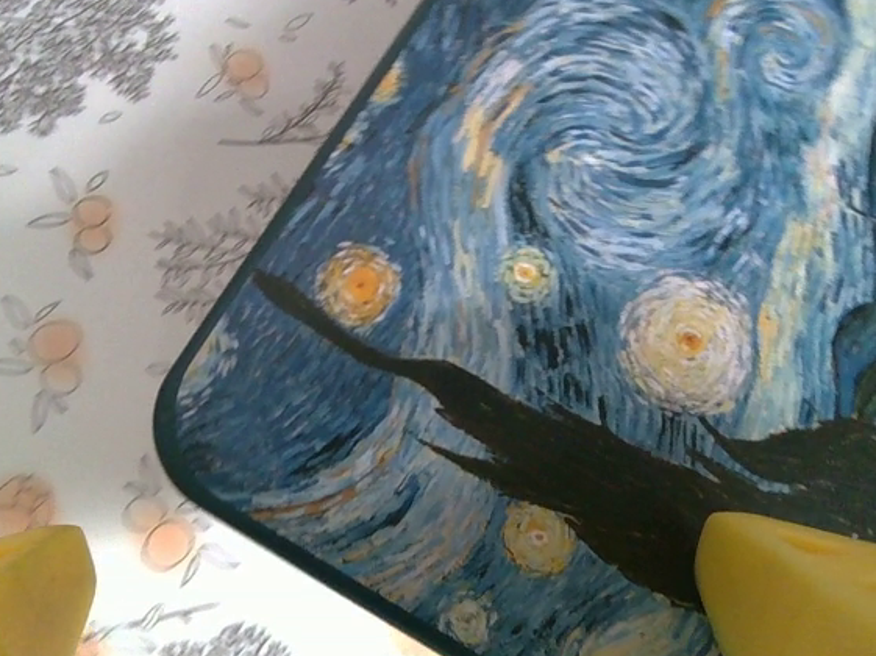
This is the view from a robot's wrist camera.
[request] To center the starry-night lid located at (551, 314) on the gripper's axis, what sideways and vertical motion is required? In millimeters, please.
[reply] 25 millimeters to the right, 31 millimeters up.
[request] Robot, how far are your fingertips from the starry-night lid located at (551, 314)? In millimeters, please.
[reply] 44 millimeters.
